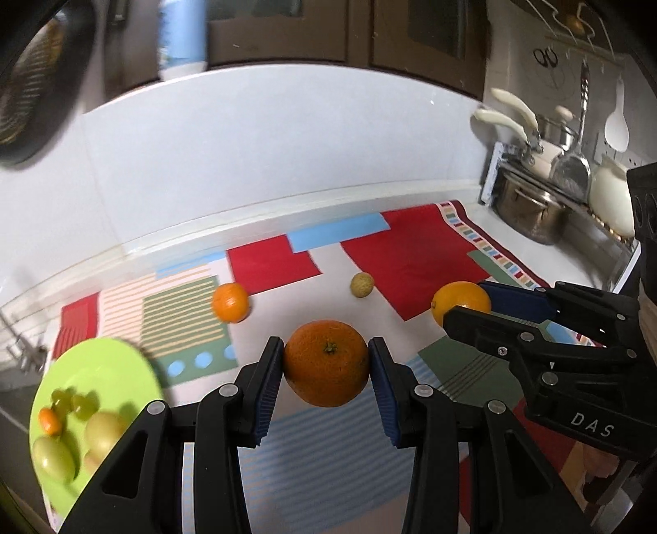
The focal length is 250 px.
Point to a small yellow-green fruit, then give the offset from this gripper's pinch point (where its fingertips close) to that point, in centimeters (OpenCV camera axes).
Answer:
(361, 284), offset (3.9, -2.9, 13.8)

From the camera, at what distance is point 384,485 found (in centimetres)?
13.6

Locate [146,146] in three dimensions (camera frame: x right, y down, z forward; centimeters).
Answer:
(-20.5, -15.2, 20.5)

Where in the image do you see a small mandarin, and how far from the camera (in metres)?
[231,302], 0.231 metres

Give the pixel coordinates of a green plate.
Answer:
[90,370]

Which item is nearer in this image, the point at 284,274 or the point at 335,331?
the point at 335,331

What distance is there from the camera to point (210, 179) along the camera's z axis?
10.73 inches

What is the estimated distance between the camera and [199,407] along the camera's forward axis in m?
0.066

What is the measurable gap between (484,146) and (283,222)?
0.491 meters

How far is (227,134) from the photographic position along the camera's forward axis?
247 mm

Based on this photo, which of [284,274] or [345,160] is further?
[345,160]

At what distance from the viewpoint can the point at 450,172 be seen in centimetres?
44.3

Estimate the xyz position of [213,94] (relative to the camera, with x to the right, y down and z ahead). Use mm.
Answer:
(-126, -207, 206)

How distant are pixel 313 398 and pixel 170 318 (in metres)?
0.223

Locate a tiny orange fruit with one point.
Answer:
(50, 421)

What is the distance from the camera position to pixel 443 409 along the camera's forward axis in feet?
0.215

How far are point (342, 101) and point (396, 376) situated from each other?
33.2 centimetres

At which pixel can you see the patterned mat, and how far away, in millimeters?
(411, 255), 338 millimeters

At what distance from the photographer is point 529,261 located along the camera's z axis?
0.353 meters

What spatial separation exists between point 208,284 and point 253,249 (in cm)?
7.6

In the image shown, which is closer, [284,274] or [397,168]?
[284,274]

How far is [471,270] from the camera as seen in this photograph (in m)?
0.320
